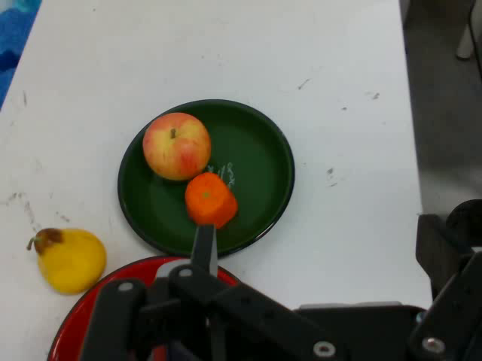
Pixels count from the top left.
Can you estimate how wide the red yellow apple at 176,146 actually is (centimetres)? Best guess: 8.1 centimetres.
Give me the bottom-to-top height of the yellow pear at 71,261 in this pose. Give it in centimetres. I'd say 8.9 centimetres.
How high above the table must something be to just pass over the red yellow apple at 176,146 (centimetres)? It reaches 7.5 centimetres.
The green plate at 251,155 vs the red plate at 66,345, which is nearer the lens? The red plate sits closer.
